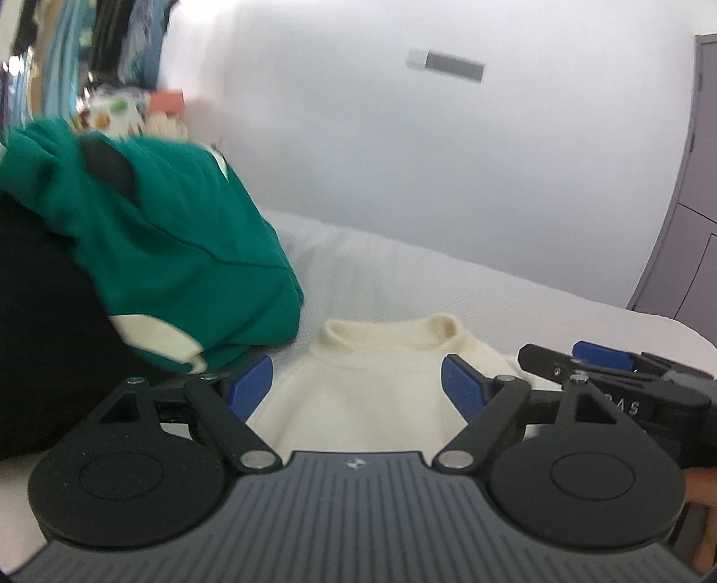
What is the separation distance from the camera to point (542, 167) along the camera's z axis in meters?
1.247

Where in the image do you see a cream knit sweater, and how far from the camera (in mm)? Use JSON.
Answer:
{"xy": [381, 381], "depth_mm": 269}

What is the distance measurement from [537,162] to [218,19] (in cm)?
179.0

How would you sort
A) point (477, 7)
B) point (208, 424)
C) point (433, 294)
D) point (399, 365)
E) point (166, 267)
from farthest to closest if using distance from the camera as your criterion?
point (477, 7) > point (433, 294) > point (399, 365) > point (166, 267) > point (208, 424)

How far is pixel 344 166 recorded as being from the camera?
4.859ft

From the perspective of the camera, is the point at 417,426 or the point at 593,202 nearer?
the point at 417,426

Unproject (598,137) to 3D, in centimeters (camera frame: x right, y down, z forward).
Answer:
(107.0, -64.1, 110.4)

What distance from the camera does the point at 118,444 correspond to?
53mm

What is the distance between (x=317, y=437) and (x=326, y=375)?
0.210ft

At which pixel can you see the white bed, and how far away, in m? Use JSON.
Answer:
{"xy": [448, 278], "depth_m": 0.475}

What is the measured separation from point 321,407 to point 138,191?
0.217 meters

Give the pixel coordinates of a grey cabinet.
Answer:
(681, 224)

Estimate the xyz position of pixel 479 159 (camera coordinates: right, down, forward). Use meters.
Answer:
(0.524, -0.525, 1.313)

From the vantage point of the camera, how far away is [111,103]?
998 mm

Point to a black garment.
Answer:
(40, 337)

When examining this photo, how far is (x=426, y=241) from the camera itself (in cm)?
153.3

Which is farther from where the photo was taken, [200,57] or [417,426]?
[200,57]

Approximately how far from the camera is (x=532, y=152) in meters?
1.232

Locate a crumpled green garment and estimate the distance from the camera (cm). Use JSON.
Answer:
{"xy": [179, 251], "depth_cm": 24.2}

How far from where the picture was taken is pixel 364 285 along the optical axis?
43.2 cm

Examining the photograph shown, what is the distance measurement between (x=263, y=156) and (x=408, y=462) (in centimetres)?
170.8

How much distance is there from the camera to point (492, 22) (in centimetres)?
102.0
